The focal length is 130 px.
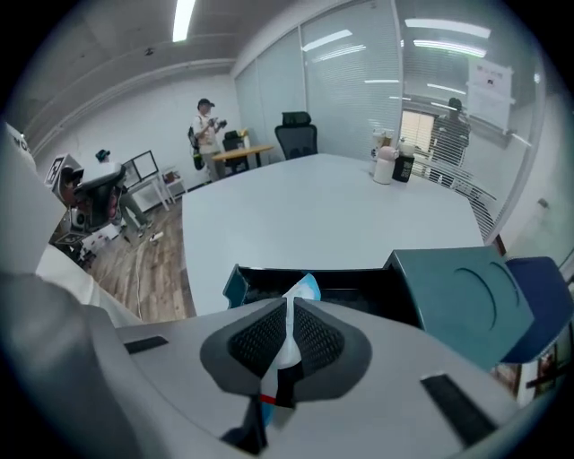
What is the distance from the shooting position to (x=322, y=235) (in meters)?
0.264

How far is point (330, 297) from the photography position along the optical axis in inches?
6.45

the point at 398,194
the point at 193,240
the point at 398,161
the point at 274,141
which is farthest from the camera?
the point at 274,141

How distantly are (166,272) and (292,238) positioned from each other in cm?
153.7

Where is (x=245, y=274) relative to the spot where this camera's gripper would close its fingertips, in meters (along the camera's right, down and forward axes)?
(-0.053, 0.007, 0.063)

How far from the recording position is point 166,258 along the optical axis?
1.191 m

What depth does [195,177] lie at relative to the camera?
271.2cm

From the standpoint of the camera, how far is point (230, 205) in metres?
0.395

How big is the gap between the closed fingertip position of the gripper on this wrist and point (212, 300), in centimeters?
14.0

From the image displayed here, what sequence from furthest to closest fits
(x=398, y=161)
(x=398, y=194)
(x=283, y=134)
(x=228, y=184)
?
(x=283, y=134) → (x=228, y=184) → (x=398, y=161) → (x=398, y=194)

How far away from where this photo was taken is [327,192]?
412 mm

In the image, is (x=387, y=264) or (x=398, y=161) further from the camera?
(x=398, y=161)

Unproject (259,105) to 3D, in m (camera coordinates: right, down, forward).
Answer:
(-0.538, -2.191, 1.855)

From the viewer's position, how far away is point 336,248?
23.4cm

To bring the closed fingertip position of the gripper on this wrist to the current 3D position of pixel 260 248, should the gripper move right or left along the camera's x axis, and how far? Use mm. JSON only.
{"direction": "left", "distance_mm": 49}

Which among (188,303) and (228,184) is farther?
(188,303)

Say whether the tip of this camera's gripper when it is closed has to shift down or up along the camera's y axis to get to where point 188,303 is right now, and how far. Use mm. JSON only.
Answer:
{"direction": "down", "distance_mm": 523}

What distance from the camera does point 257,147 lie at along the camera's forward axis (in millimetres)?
1853

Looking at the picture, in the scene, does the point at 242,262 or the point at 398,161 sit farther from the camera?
the point at 398,161

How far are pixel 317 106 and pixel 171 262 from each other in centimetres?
236.1

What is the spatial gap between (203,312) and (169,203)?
11.373ft

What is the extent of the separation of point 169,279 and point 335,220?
1.516m

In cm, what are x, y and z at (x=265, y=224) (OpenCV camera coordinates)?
(-5.8, -1.2, 30.7)

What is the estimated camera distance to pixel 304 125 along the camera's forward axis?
125.8 cm

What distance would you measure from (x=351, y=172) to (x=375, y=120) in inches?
36.55

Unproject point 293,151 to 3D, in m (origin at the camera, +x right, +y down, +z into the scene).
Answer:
(0.037, -0.835, 1.318)

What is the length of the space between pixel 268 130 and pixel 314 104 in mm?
1072
